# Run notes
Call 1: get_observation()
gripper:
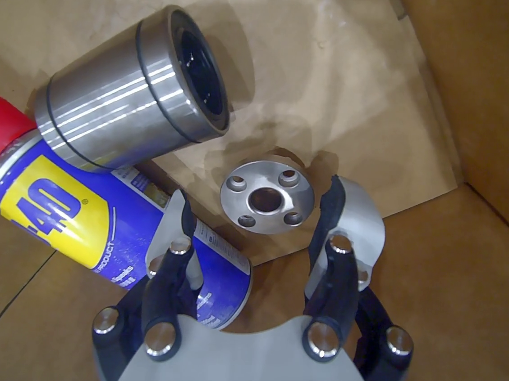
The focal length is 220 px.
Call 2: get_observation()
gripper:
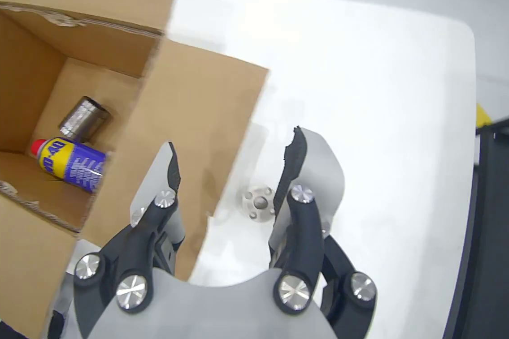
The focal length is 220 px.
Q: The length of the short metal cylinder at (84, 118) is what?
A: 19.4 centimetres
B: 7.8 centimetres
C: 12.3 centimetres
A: B
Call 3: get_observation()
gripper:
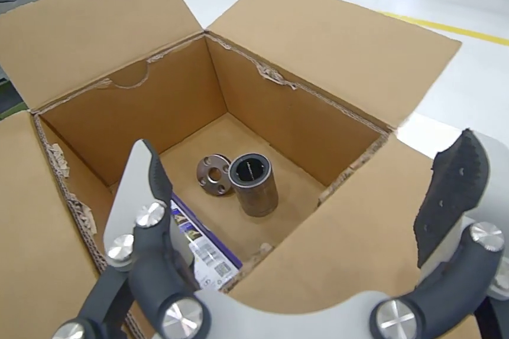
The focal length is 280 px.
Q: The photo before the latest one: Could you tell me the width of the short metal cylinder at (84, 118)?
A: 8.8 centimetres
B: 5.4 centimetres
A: B
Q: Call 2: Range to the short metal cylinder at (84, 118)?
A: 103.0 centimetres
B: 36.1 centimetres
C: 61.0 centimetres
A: B
